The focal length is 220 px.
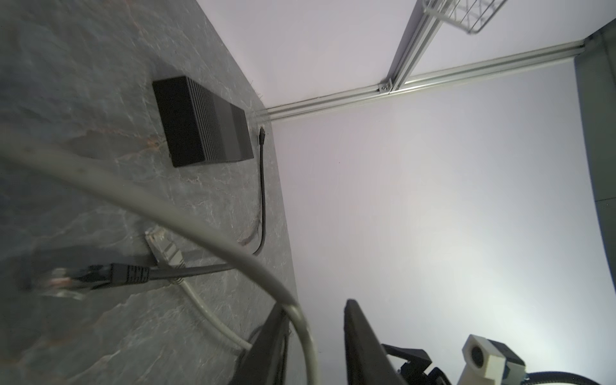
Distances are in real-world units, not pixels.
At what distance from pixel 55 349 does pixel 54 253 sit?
0.038 m

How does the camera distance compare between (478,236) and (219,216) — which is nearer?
(219,216)

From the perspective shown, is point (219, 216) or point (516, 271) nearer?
point (219, 216)

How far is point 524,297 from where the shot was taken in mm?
655

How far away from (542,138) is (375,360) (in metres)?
0.940

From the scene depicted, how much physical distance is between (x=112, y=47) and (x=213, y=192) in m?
0.135

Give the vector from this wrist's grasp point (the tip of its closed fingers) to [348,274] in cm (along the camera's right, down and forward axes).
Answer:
(11.4, 19.5, 57.9)

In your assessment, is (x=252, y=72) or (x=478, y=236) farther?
(x=478, y=236)

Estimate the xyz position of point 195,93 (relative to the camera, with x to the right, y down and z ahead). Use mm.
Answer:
(-100, -77, 186)

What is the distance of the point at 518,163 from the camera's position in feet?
2.194

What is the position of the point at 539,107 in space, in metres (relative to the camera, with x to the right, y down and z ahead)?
(0.705, -0.236, 0.670)

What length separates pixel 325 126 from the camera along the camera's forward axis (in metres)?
0.697

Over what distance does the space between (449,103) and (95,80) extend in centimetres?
81.1

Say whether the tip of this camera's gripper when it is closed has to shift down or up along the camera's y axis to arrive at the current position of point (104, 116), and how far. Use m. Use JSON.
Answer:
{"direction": "up", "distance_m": 0.092}

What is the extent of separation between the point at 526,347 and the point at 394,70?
864 millimetres

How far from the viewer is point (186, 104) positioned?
0.584ft

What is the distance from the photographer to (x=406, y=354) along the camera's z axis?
29.8 cm

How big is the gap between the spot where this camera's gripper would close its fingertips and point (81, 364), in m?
0.109

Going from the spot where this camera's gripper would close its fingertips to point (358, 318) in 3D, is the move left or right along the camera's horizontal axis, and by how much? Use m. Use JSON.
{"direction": "right", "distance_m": 0.018}

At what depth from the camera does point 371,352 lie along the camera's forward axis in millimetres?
63

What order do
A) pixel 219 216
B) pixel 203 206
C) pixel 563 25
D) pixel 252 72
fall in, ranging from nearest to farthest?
pixel 203 206 → pixel 219 216 → pixel 252 72 → pixel 563 25

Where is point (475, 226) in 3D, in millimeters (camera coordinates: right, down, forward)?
(506, 108, 670)

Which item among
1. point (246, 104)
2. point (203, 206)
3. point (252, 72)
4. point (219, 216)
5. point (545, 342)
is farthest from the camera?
point (545, 342)

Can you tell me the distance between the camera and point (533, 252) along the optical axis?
25.88 inches

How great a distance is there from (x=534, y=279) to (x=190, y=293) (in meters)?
0.924

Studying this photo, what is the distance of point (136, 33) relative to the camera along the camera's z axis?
0.551 ft

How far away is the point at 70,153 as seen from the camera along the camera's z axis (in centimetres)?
10.8
